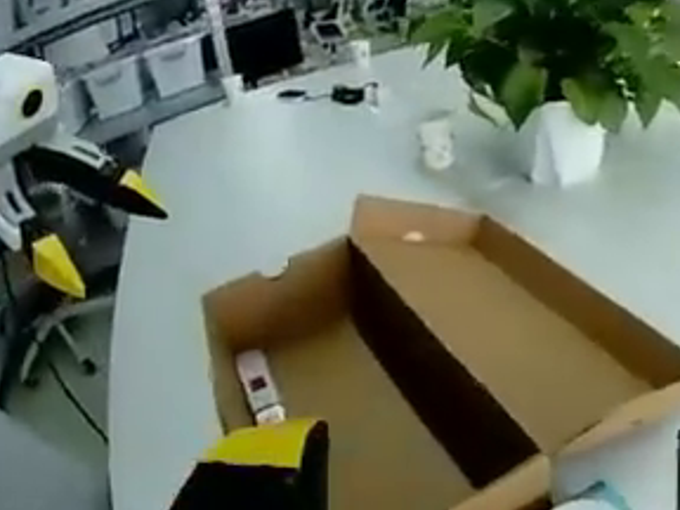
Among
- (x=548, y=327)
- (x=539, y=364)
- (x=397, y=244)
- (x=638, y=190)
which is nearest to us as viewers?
(x=539, y=364)

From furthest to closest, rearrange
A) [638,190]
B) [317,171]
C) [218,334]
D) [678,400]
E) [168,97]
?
[168,97] > [317,171] > [638,190] > [218,334] > [678,400]

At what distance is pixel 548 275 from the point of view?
42.0cm

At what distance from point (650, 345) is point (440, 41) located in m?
0.47

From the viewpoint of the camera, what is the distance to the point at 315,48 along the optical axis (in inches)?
182.34

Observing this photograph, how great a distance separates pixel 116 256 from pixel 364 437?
217.0cm

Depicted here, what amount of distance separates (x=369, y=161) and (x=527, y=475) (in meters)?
0.67

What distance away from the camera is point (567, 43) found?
49.9cm

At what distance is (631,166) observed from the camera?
0.63m

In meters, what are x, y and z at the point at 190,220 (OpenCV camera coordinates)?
(-0.253, -0.050, 0.806)

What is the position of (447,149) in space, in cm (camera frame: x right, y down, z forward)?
(16.3, -16.2, 74.4)

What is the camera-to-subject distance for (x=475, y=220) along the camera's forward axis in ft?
1.70

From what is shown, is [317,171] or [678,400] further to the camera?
[317,171]

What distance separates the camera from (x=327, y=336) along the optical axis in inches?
19.18

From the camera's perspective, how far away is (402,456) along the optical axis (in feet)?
1.16

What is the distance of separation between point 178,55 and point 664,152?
78.45 inches

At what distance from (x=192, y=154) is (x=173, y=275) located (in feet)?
1.71

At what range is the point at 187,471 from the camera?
38.9cm

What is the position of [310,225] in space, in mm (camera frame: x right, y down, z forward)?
(-42, -40, 697)

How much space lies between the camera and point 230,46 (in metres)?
2.39

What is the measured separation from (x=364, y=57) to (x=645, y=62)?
115.7 cm

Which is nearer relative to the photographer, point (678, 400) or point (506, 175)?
point (678, 400)

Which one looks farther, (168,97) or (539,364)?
(168,97)
